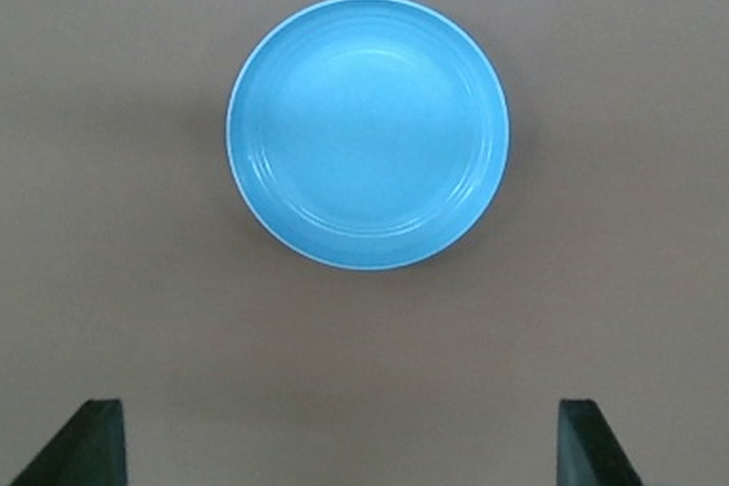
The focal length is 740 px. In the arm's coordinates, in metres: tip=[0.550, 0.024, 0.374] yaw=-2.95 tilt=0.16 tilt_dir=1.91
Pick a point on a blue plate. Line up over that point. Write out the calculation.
Blue plate: pixel (369, 124)
Going straight down, the gripper lands at: (361, 95)
Gap right in the picture ≈ 0.005 m
Gap up in the picture ≈ -0.020 m
Picture right, in the arm's axes = (cos(yaw), sin(yaw)) = (cos(-2.95), sin(-2.95)) = (-0.982, -0.190)
Picture up, in the arm's axes = (-sin(yaw), cos(yaw)) = (0.190, -0.982)
Move = gap right · picture right + gap up · picture up = 0.005 · (-0.982, -0.190) + (-0.020) · (0.190, -0.982) = (-0.009, 0.019) m
Goal = tip + move = (0.550, 0.024) + (-0.009, 0.019) = (0.541, 0.043) m
Length of the move = √((-0.009)² + 0.019²) = 0.021 m
Lined up before moving (within 0.02 m)? 0.021 ≥ 0.02, so no
